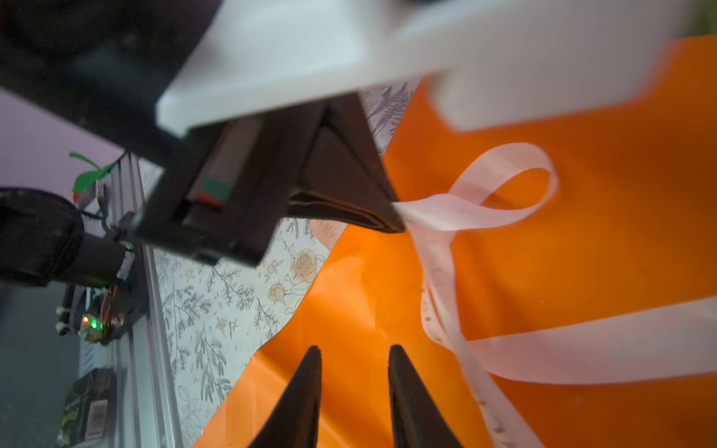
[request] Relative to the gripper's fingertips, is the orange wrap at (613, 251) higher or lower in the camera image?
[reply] higher
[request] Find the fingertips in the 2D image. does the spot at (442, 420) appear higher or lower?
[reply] lower
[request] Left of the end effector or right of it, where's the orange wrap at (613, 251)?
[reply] right
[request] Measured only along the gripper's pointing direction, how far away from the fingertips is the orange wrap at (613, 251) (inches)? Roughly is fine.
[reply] approximately 2 in
